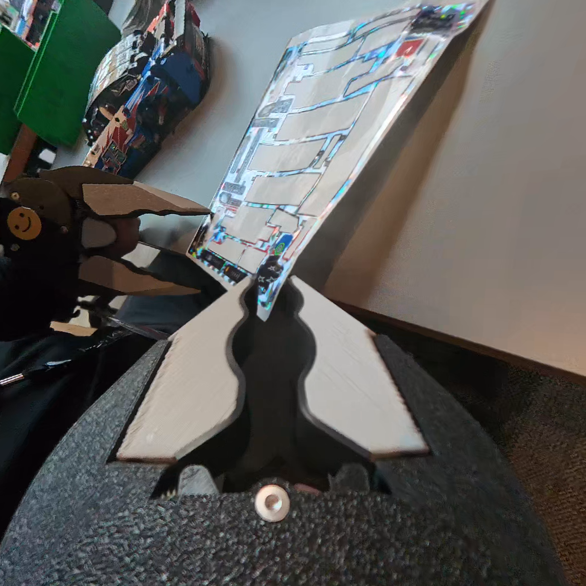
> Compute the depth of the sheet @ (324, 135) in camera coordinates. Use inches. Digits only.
7.5
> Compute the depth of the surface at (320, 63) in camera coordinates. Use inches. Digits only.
9.0
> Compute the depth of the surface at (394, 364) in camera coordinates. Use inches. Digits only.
3.4
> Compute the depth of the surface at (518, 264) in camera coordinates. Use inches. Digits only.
4.9
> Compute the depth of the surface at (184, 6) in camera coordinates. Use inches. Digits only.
12.7
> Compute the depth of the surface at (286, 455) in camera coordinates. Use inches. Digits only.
11.0
